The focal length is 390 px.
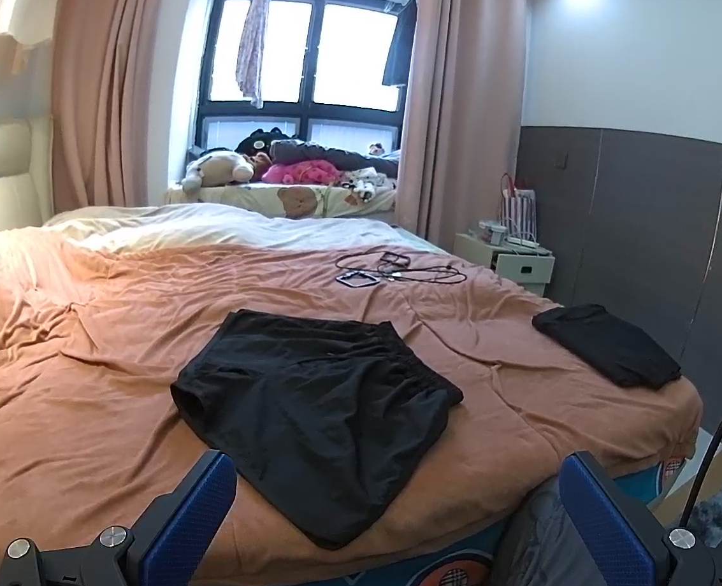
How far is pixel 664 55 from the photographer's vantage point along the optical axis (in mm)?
1114

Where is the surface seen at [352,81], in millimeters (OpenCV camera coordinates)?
(-94, -1588, 2621)

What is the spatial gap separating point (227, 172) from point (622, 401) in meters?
1.838

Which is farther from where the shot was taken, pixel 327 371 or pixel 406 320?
pixel 406 320

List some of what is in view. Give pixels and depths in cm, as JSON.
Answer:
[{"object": "black elastic-waist shorts", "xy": [313, 400], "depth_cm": 47.4}, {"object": "rumpled orange-brown blanket", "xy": [104, 355], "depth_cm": 56.2}]

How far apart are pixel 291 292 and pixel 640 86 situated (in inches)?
70.63

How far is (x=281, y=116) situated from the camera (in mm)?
2569

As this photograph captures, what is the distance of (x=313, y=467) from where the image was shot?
1.210 ft

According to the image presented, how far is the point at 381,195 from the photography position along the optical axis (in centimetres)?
206.0

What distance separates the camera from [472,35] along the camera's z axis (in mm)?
1759

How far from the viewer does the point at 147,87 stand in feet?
4.821

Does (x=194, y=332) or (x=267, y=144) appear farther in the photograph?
(x=267, y=144)

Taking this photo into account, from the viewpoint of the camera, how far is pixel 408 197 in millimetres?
1990

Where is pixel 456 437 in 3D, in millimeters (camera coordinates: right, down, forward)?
(115, 175, 443)

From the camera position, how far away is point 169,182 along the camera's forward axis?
1.748 m

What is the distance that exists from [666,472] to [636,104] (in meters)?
1.646

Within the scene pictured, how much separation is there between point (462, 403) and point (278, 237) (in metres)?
1.077
